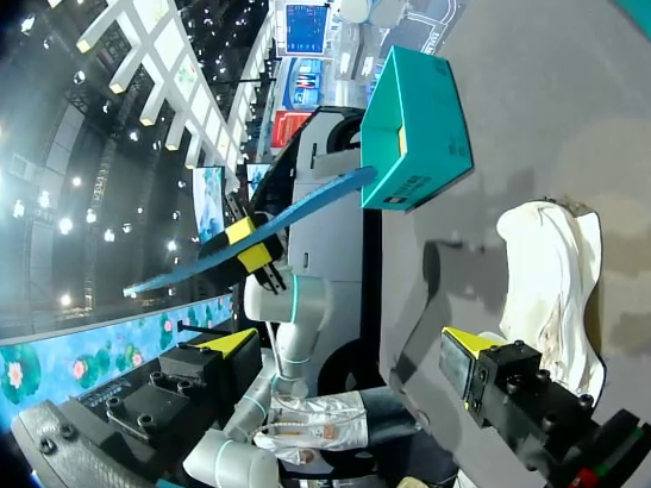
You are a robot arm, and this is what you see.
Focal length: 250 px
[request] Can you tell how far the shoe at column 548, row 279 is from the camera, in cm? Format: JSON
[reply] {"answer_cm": 16}
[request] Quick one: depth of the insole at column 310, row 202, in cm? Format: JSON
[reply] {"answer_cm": 20}
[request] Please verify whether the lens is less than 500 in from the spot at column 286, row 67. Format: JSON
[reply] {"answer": true}
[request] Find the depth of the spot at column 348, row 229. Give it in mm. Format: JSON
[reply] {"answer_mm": 2734}
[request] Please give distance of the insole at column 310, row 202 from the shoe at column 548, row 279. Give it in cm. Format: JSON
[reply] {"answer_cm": 22}
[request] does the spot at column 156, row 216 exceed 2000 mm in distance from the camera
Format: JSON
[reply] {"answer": true}
